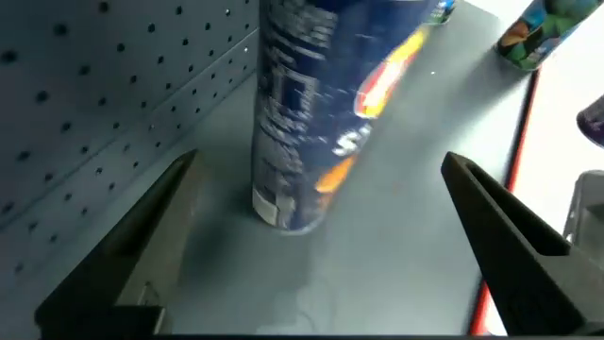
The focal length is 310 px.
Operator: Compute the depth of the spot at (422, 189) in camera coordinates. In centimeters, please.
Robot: 29.6
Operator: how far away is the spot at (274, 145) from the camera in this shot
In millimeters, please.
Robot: 175
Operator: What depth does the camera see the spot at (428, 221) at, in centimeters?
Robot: 28.0
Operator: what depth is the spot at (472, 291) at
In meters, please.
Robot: 0.252
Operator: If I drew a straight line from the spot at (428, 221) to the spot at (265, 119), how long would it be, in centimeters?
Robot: 19.1
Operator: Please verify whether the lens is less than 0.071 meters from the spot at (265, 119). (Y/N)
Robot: N
